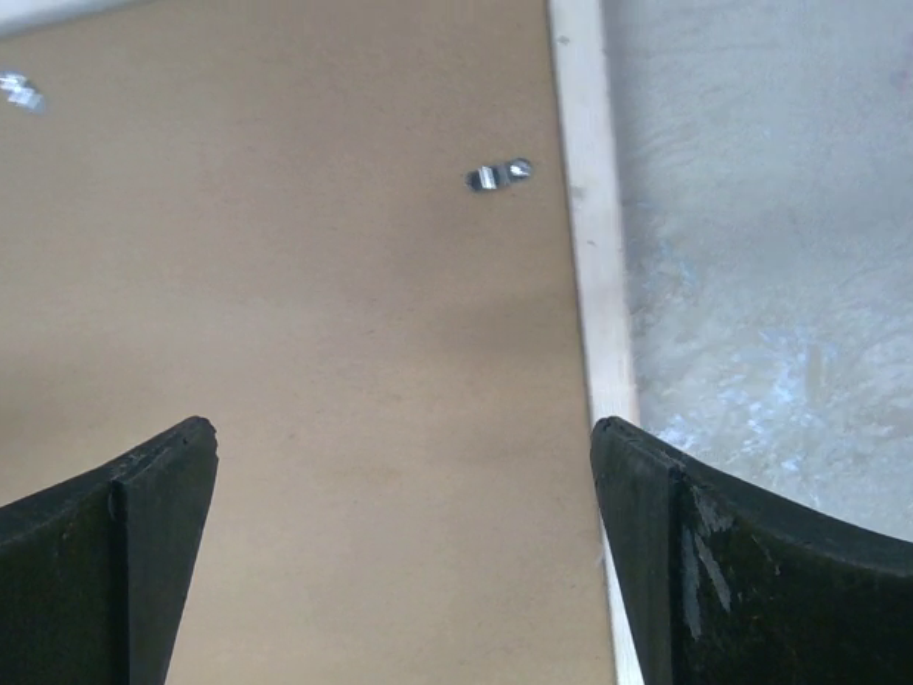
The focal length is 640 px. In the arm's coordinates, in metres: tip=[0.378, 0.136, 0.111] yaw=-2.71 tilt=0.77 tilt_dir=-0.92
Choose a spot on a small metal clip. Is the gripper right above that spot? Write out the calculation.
Small metal clip: at (491, 177)
Spot straight below the gripper: (460, 364)
Offset right in the picture ≈ 0.011 m
Offset up in the picture ≈ 0.070 m
Picture right, in the arm's axes = (cos(yaw), sin(yaw)) = (cos(-2.71), sin(-2.71)) = (-0.908, -0.418)
Picture up, in the arm's axes = (-sin(yaw), cos(yaw)) = (0.418, -0.908)
Move = offset right × picture right + offset up × picture up = 0.011 × (-0.908, -0.418) + 0.070 × (0.418, -0.908) = (0.019, -0.068) m
Goal = tip + move = (0.378, 0.136) + (0.019, -0.068) = (0.397, 0.068) m
Length of the move = √(0.019² + (-0.068)²) = 0.071 m
Lined up (within 0.02 m)? 0.071 ≥ 0.02, so no
